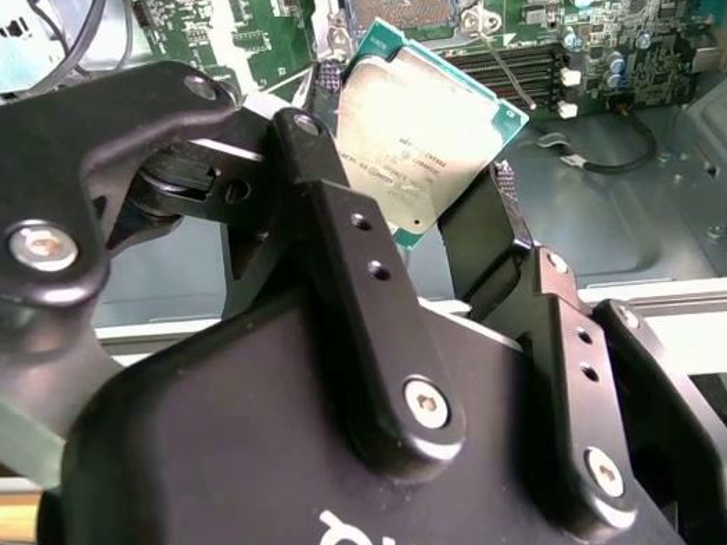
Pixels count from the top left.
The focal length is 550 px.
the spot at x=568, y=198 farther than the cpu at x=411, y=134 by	137 mm.
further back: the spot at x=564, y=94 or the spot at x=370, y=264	The spot at x=564, y=94.
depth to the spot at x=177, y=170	108 mm.
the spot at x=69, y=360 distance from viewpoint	66 mm.
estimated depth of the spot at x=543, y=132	324 mm.
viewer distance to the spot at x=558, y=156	308 mm.
